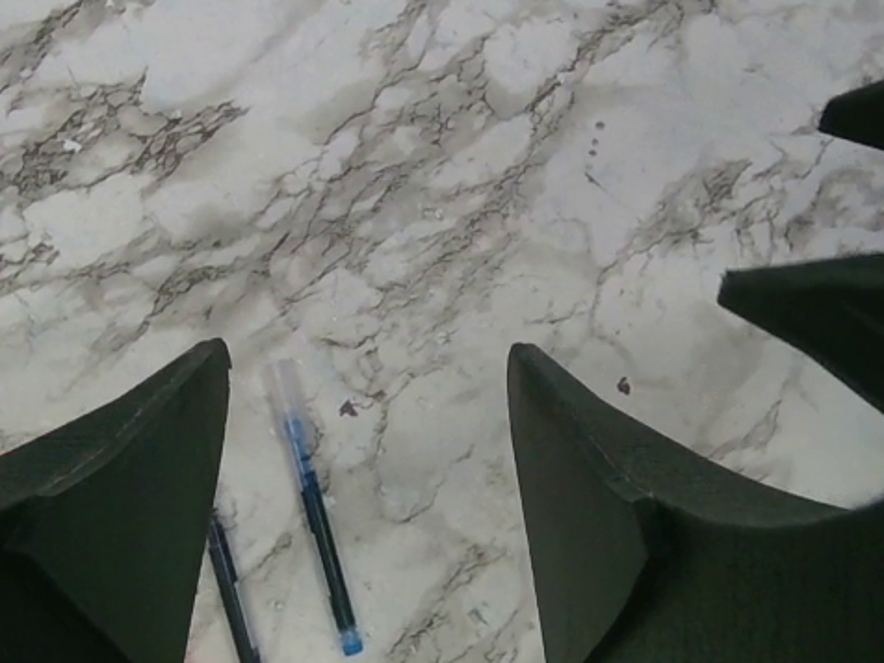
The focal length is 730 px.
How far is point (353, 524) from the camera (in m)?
0.356
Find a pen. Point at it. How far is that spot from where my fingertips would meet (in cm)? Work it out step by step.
Where the fingertips would meet: at (368, 359), depth: about 14.9 cm
Pen: at (286, 383), depth: about 36.6 cm
Forward = object depth - fingertip depth = 36.6 - 14.9 = 21.7 cm
Right of the fingertips: about -5.1 cm
Down from the fingertips: about 4.0 cm
Total distance = sqrt(forward^2 + right^2 + down^2) = sqrt(21.7^2 + (-5.1)^2 + 4.0^2) = 22.6 cm
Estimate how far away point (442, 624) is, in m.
0.352
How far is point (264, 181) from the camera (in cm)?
38.9
